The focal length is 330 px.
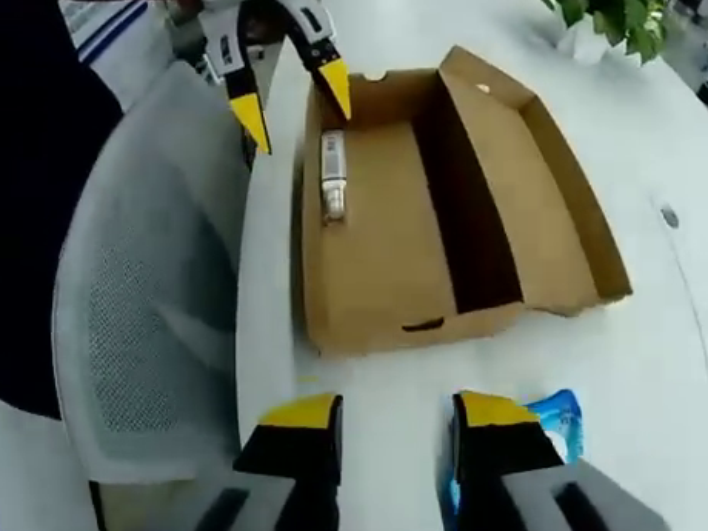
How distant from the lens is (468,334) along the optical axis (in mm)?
254

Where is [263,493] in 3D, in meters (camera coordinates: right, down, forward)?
(-0.021, 0.049, 0.056)

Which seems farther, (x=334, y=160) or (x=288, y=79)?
(x=288, y=79)

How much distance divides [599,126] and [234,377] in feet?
2.11

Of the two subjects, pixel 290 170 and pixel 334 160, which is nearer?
pixel 334 160

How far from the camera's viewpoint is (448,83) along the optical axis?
0.32 meters

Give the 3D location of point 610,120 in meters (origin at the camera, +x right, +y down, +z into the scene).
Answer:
(0.446, -0.257, 0.397)

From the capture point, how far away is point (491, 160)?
27.3 cm

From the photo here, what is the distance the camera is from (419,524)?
0.711 ft

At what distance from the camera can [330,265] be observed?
1.085 feet

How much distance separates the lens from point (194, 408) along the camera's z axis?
0.835ft

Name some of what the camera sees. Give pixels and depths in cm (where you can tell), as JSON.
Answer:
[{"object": "mesh chair", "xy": [146, 305]}, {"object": "counter", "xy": [685, 320]}, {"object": "bottle", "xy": [334, 171], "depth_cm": 34.5}, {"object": "shoe box", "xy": [377, 243], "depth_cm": 33.5}, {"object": "blue soft pack", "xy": [554, 420], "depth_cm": 20.8}]

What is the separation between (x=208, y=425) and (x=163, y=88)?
367 millimetres

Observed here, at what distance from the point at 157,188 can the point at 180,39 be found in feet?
6.99

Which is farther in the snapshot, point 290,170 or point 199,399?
point 290,170

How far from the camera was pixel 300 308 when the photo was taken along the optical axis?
1.038 feet

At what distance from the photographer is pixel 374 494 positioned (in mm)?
234

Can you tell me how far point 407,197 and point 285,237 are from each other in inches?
5.62
